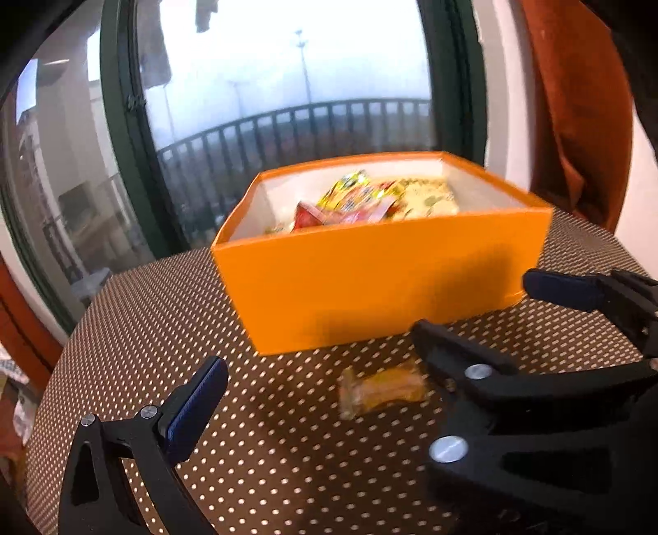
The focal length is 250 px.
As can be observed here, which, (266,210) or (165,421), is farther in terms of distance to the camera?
(266,210)

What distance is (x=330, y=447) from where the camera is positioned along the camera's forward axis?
153 mm

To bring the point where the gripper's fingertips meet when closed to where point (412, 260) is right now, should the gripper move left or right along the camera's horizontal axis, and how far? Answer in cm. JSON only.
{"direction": "right", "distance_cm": 5.6}

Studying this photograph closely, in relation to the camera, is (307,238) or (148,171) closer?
(307,238)

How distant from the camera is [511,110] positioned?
34.5cm

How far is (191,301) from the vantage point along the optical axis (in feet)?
1.00

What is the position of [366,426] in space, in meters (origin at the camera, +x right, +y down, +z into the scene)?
(0.025, 0.101, 0.163)

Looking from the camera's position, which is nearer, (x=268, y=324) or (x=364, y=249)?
(x=364, y=249)

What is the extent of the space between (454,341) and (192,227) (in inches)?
27.24

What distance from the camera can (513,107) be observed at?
1.110 feet

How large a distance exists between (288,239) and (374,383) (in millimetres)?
120

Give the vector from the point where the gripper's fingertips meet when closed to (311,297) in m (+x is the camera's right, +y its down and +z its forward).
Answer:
(-0.015, -0.027, 0.054)

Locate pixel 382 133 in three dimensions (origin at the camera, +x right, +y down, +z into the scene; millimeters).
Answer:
(120, -366, 518)

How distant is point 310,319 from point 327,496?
0.445 ft

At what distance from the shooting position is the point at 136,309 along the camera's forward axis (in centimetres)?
30.9

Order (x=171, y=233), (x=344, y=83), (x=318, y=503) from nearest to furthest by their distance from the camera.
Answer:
1. (x=318, y=503)
2. (x=344, y=83)
3. (x=171, y=233)

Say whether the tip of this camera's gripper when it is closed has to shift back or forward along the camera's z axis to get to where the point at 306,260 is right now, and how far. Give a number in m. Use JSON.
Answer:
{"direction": "forward", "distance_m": 0.033}

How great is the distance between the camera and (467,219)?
0.15 metres

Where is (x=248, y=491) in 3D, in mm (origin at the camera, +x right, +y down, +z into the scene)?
(-59, 144, 128)

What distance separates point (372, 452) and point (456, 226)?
0.17 m

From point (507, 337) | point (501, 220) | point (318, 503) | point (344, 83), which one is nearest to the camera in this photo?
point (318, 503)

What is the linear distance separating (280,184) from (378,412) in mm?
321

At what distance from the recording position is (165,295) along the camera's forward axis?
0.33 m

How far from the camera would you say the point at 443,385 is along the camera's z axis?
0.221 ft

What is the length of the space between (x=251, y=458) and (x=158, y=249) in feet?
1.93

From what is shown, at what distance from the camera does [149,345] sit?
0.810ft

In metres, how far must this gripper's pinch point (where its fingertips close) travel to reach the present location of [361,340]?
0.10
